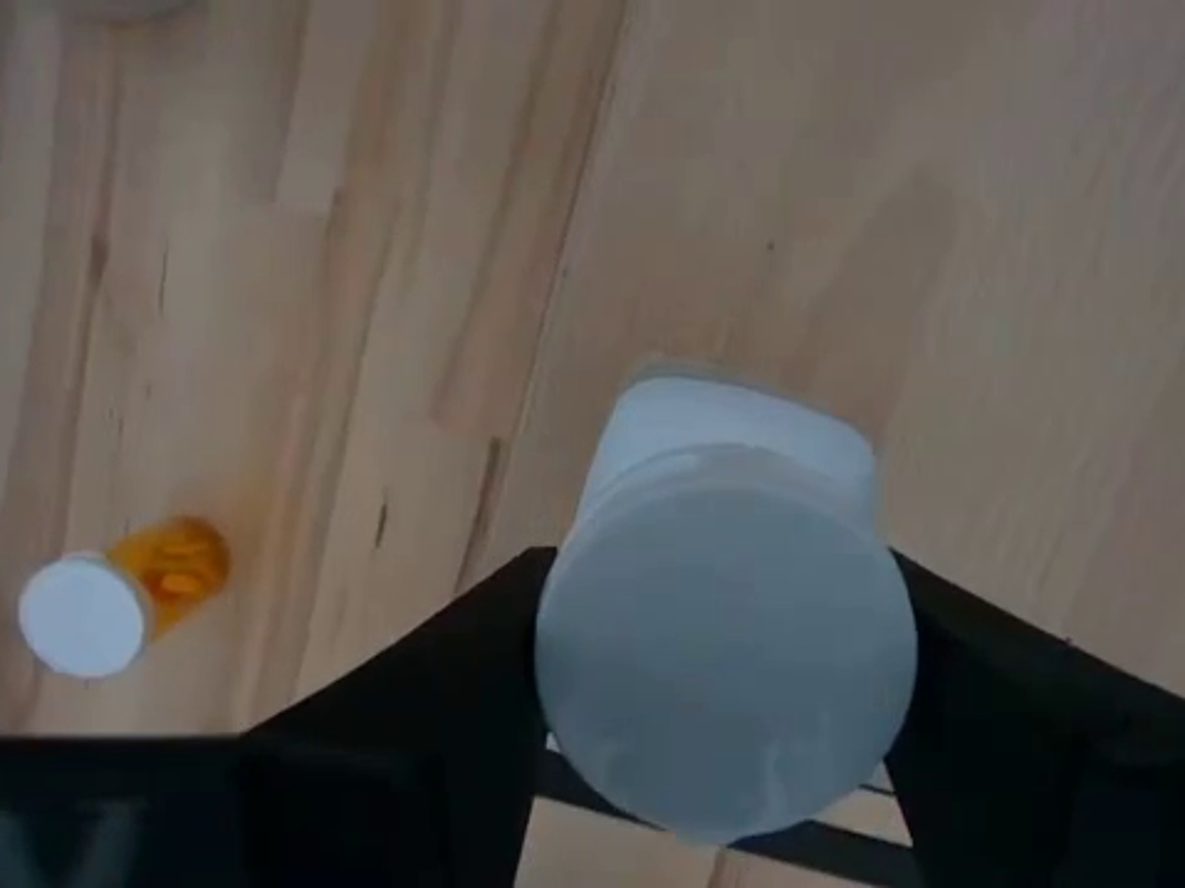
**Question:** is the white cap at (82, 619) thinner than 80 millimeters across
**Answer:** yes

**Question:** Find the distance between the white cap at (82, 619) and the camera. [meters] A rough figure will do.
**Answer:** approx. 0.28 meters

